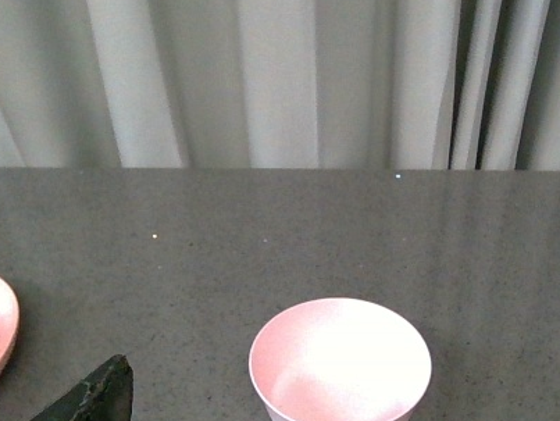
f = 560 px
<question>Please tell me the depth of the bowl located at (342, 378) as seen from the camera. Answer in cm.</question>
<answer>Roughly 40.4cm.</answer>
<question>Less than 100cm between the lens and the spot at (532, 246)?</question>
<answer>Yes.</answer>
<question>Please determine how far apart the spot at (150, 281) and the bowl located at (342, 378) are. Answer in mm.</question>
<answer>Roughly 210mm.</answer>
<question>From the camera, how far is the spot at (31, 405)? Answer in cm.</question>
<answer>Roughly 39.2cm.</answer>
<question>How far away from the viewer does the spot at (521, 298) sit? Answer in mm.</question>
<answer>Roughly 478mm.</answer>
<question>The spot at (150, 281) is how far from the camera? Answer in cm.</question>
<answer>Roughly 51.8cm.</answer>
